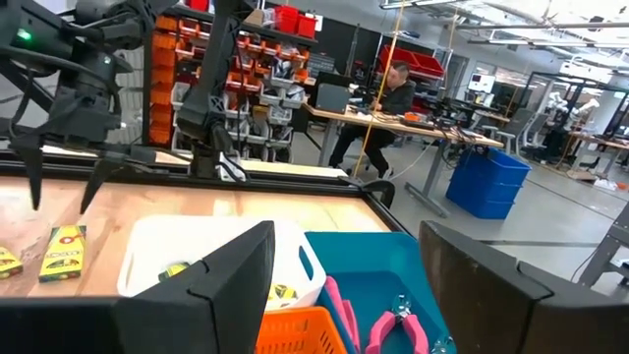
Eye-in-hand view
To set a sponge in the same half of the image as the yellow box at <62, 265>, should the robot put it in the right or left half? left
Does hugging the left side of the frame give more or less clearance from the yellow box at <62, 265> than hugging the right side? less
